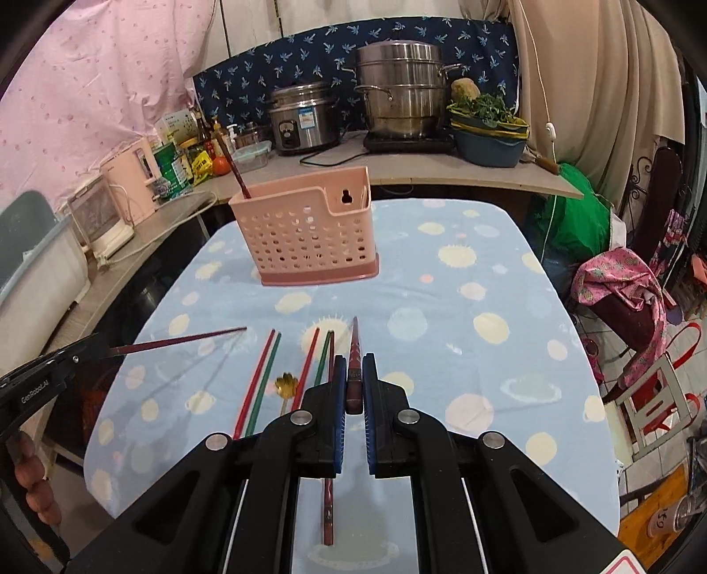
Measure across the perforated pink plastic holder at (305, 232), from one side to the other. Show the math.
Actual size ≈ 16.2 cm
Edges: (297, 175), (311, 285)
Apparent size = √((311 - 297)² + (285 - 175)²) = 111 px
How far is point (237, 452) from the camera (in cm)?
6.4
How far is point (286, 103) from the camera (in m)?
0.737
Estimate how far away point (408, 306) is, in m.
0.343
